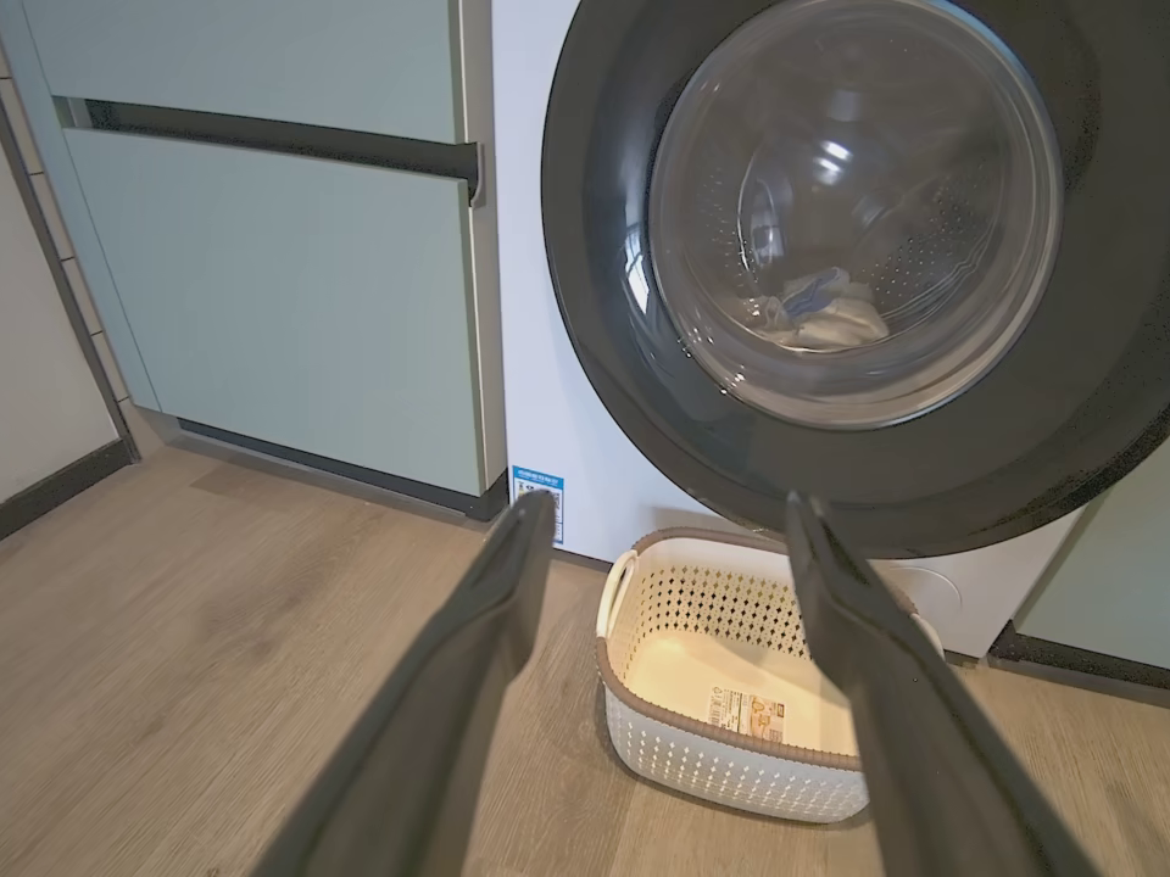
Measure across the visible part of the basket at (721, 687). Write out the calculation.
True span ≈ 26.6 cm
Endpoints: (690, 530), (747, 811)
Span in the image = √((747 − 690)² + (811 − 530)²) = 287 px
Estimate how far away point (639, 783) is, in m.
0.562
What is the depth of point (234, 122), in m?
0.581
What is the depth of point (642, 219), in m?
0.513
